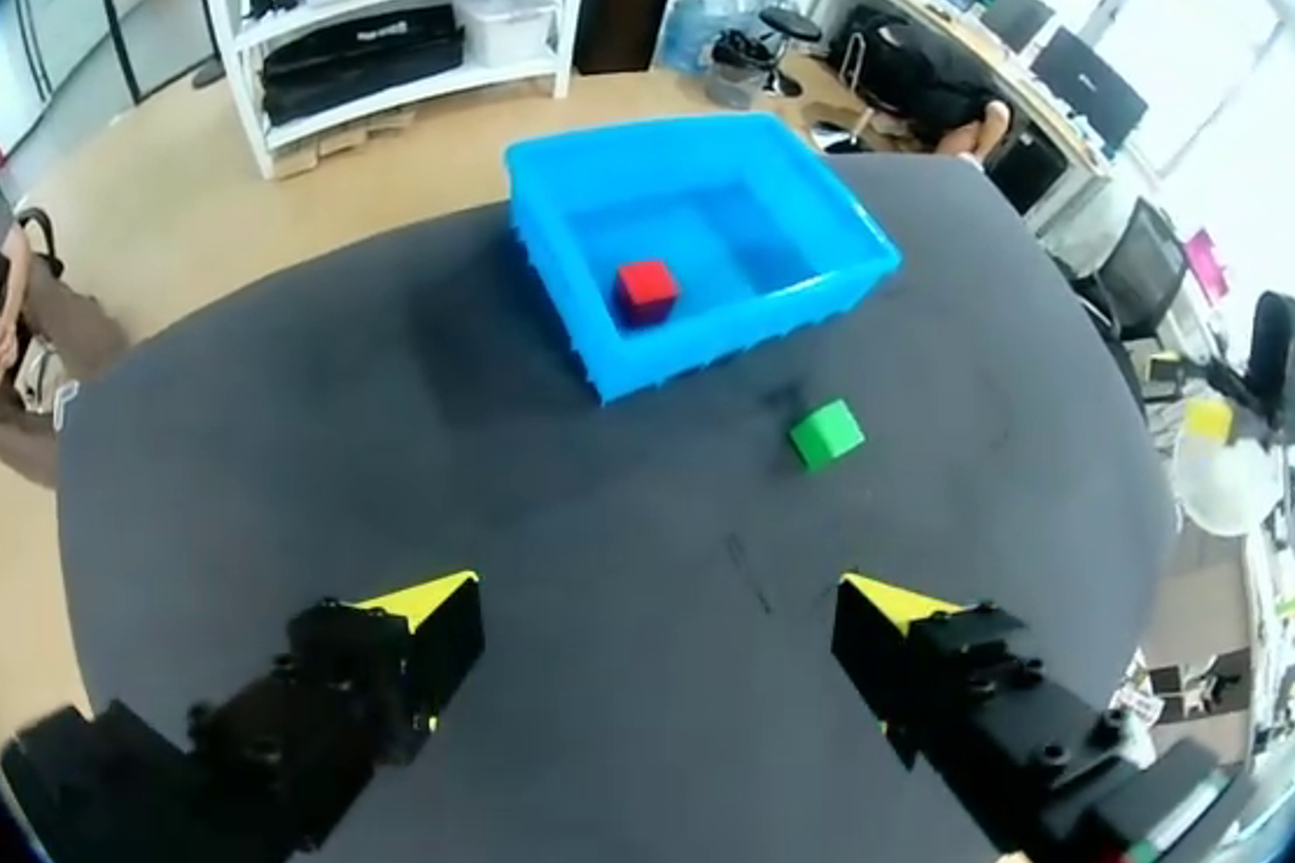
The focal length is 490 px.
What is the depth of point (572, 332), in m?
0.290
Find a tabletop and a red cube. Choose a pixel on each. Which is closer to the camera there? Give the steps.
Tabletop: pixel (358, 439), depth ≈ 24.5 cm
Red cube: pixel (640, 288), depth ≈ 28.8 cm
Depths: 24.5 < 28.8
Closer: tabletop
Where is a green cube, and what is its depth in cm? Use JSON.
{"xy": [827, 434], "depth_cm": 27.9}
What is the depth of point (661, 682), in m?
0.227
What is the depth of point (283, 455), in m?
0.228
